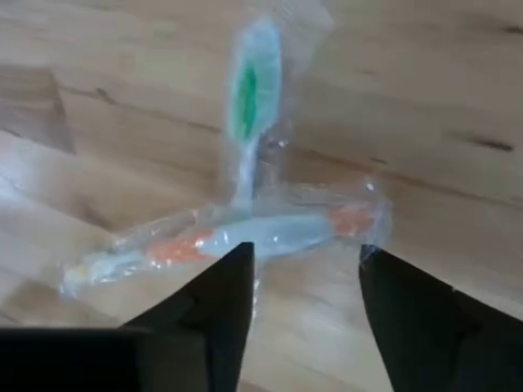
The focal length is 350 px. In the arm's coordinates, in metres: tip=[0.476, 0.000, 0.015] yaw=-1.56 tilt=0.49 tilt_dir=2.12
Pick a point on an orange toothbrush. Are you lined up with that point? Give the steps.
Orange toothbrush: at (226, 236)
Going straight down, the gripper lands at: (322, 230)
Offset right in the image ≈ -0.038 m
Offset up in the image ≈ -0.016 m
Image right, in the arm's axes = (cos(yaw), sin(yaw)) = (cos(-1.56), sin(-1.56)) = (0.011, -1.000)
Image up, in the arm's axes = (-sin(yaw), cos(yaw)) = (1.000, 0.011)
Move = offset right · image right + offset up · image up = -0.038 · (0.011, -1.000) + (-0.016) · (1.000, 0.011) = (-0.016, 0.038) m
New position = tip + move = (0.476, 0.000) + (-0.016, 0.038) = (0.460, 0.038) m
Distance to move = √((-0.016)² + 0.038²) = 0.041 m
Lined up (within 0.02 m)? 0.041 ≥ 0.02, so no
